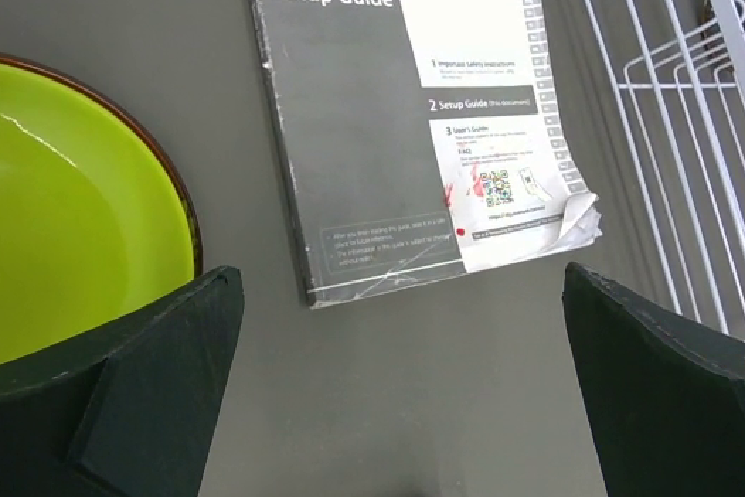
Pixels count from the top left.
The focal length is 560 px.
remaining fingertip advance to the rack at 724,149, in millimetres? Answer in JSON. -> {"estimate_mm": 251}
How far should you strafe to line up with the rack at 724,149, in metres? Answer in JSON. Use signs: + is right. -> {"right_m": 0.268}
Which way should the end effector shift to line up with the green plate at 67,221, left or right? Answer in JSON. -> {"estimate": "left"}
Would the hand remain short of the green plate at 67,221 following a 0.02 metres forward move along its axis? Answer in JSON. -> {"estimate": true}
